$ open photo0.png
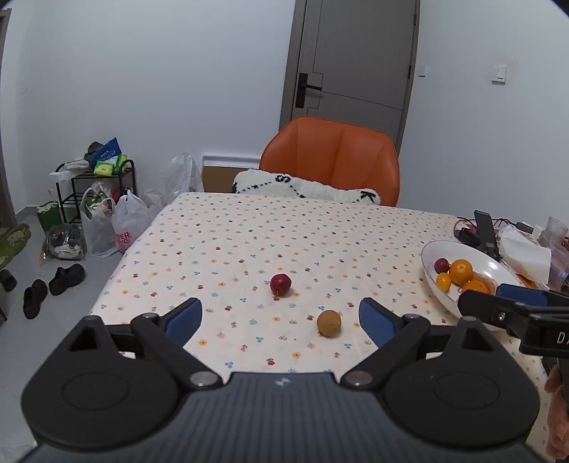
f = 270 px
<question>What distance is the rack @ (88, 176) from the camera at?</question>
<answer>About 55 in.</answer>
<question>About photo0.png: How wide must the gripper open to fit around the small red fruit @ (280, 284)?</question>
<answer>About 1 in.</answer>
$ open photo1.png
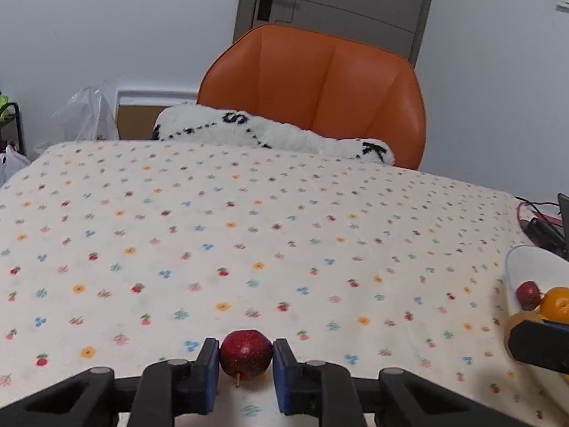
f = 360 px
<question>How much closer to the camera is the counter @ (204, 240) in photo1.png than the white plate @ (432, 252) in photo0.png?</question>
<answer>5 in.</answer>
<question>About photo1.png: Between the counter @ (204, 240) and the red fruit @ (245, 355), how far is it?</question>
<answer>About 5 in.</answer>
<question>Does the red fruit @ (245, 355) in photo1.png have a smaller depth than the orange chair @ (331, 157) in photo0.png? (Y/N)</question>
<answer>Y.</answer>
